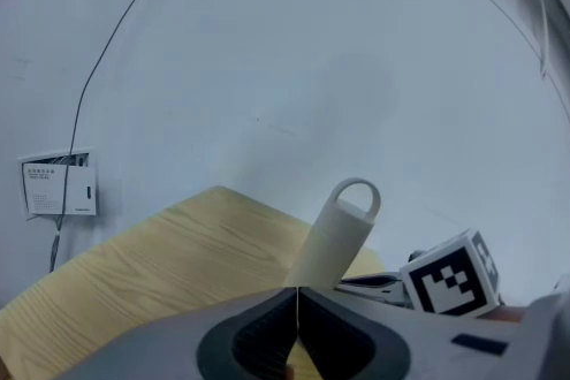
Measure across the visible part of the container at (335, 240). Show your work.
True span ≈ 5.5 cm
Opposite edges: (312, 225), (358, 251)
Apparent span = √((358 - 312)² + (251 - 225)²) = 53 px
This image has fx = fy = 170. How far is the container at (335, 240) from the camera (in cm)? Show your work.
Distance = focal length × true span / apparent span = 170 × 5.5 / 53 = 17.6 cm
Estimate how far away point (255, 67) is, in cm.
45.8
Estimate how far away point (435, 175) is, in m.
0.51
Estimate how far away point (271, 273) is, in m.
0.30
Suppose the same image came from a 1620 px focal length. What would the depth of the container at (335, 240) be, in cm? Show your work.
Distance = focal length × true span / apparent span = 1620 × 5.5 / 53 = 168.1 cm
